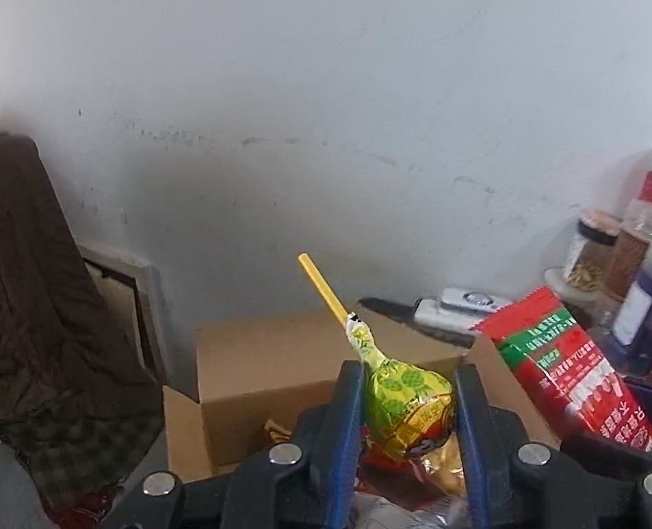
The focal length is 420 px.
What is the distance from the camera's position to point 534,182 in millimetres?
462

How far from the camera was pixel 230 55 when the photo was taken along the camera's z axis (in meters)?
0.54

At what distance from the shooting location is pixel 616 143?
0.40 metres

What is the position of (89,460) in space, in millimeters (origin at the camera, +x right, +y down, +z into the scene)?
(-411, 316, 566)

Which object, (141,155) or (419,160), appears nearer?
(419,160)

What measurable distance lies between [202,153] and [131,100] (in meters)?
0.19

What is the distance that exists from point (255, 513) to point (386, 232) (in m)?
0.52

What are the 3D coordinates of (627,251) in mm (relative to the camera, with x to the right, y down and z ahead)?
(299, -14, 343)

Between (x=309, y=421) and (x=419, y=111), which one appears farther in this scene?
(x=419, y=111)

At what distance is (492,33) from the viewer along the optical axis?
407 millimetres

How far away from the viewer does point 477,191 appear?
1.628 ft

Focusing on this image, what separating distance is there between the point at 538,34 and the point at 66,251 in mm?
786

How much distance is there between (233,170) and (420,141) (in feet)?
0.94

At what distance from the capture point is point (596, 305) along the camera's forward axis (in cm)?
39.7

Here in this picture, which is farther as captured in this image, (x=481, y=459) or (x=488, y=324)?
(x=488, y=324)

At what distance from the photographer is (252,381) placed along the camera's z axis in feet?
1.05

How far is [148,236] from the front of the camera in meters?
0.76

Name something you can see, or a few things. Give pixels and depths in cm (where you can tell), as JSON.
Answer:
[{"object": "brown coat", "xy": [2, 240]}, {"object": "scuffed white wall", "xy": [406, 42], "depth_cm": 45.0}]
